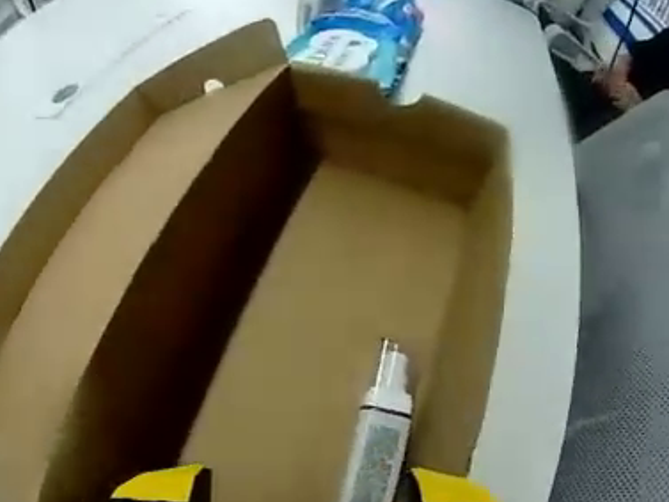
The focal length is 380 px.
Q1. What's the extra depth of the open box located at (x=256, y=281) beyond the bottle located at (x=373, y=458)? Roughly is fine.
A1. I'd say 8 centimetres.

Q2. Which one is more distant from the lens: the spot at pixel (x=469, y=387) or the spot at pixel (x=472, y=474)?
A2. The farther one is the spot at pixel (x=472, y=474).

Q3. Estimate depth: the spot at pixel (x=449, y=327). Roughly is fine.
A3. Its depth is about 22 centimetres.

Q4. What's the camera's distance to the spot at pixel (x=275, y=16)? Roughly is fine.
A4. 45 centimetres, roughly.

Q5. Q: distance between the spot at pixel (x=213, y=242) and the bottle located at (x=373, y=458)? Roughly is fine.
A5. It comes to 15 centimetres.

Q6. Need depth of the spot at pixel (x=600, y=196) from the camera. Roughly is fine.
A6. Somewhere near 32 centimetres.

